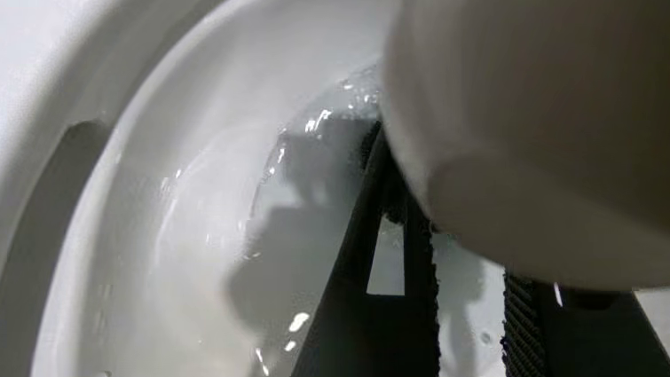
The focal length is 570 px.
<question>Does point [358, 74] appear deeper in the image than point [161, 56]?</question>
<answer>yes</answer>
<question>Quick one: depth of point [111, 136], in centimetres? Tell me briefly.</question>
<answer>About 24.1 centimeters from the camera.</answer>
<question>Determine the distance from point [111, 136] to point [353, 85]. Answer in centimetres. Tell me briefly.</question>
<answer>approx 12.6 centimeters</answer>
